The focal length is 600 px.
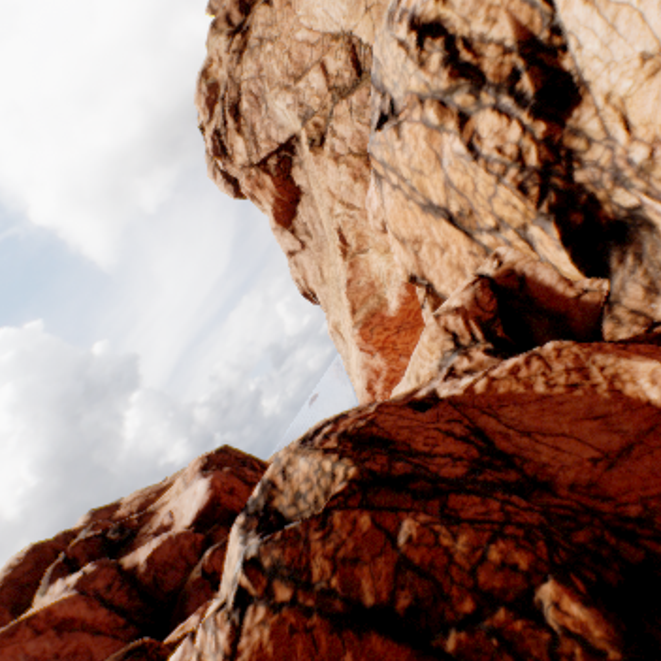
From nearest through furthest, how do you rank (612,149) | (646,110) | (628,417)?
(628,417) < (646,110) < (612,149)

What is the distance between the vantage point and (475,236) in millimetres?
14829

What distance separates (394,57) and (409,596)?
12850 mm

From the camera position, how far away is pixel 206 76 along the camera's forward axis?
3583 centimetres

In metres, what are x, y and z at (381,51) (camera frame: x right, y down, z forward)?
(1.42, -7.75, 16.18)

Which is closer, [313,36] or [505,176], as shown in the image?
[505,176]

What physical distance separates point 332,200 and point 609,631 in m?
23.2

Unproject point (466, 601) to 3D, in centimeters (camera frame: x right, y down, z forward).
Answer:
(161, 317, 731)

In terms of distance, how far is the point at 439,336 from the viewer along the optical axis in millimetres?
12916

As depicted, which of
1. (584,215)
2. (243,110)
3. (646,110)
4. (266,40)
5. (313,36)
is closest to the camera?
(646,110)

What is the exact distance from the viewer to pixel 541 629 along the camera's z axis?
6859mm

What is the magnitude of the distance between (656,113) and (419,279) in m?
8.95

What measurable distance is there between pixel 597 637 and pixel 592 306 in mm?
6908

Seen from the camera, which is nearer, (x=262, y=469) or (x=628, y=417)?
(x=628, y=417)

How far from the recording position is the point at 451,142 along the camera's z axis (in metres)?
13.8

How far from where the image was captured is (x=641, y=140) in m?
10.5

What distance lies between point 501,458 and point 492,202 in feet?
21.2

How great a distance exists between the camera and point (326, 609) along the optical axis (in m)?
7.85

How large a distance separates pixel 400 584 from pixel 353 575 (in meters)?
0.63

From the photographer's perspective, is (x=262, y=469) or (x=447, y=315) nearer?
(x=447, y=315)

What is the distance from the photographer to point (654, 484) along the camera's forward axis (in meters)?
7.72

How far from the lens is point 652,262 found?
36.5 ft

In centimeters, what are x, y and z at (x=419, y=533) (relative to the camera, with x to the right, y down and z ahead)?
(115, 258, 791)
